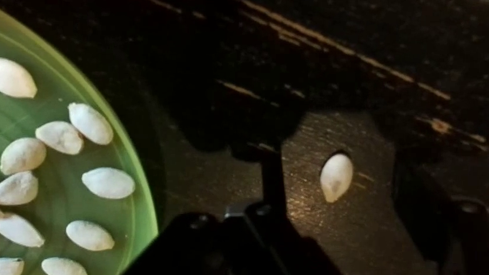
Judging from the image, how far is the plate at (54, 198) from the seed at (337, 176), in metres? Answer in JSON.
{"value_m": 0.114}
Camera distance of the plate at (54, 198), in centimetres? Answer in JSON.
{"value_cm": 17.4}
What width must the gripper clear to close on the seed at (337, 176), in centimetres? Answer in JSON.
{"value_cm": 1.3}
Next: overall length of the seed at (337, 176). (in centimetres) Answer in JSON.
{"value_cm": 2.2}
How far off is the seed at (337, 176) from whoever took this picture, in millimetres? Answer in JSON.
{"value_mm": 172}
